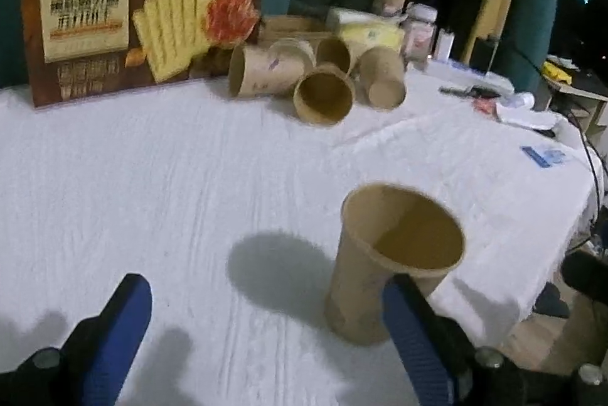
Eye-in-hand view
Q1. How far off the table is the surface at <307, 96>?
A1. Its height is 19 millimeters.

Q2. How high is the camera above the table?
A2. It's 207 millimeters up.

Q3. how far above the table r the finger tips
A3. I'd estimate 103 millimeters.

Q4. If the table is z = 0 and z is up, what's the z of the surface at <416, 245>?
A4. Its height is 52 millimeters.

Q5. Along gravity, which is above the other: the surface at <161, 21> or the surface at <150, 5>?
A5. The surface at <150, 5> is higher.

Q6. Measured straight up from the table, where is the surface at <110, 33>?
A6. Its height is 82 millimeters.

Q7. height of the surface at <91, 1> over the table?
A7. It's 125 millimeters up.

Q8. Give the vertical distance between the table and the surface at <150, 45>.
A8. It's 59 millimeters up.

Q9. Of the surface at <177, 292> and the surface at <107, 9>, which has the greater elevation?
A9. The surface at <107, 9> is higher.

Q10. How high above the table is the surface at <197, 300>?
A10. It's 0 millimeters up.

